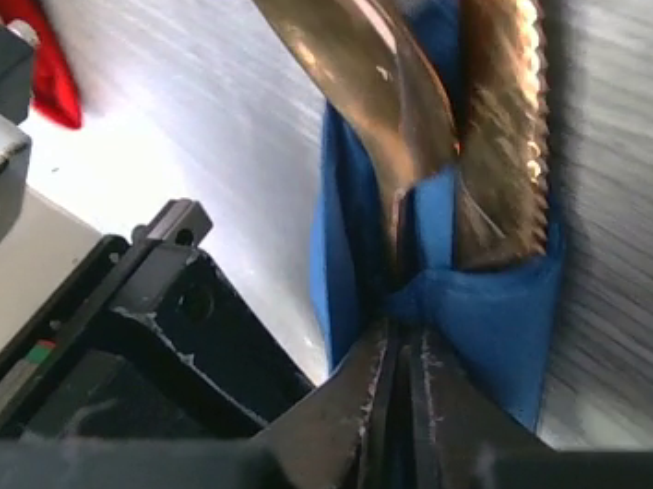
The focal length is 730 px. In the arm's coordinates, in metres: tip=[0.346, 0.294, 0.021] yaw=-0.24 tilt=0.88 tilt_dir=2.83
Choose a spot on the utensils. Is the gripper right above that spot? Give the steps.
Utensils: pixel (434, 91)
Where the gripper would land: (434, 317)
Gap right in the picture ~ 0.010 m
Gap up in the picture ~ 0.067 m
Picture right, in the arm's axes = (cos(yaw), sin(yaw)) = (cos(-0.24), sin(-0.24)) = (0.971, -0.238)
Picture up, in the arm's axes = (-sin(yaw), cos(yaw)) = (0.238, 0.971)
Move = gap right * picture right + gap up * picture up = 0.010 * (0.971, -0.238) + 0.067 * (0.238, 0.971) = (0.026, 0.063) m
Goal = tip + move = (0.346, 0.294) + (0.026, 0.063) = (0.372, 0.357) m
Distance to move = sqrt(0.026**2 + 0.063**2) = 0.068 m
Lined up (within 0.02 m)? 0.068 >= 0.02, so no
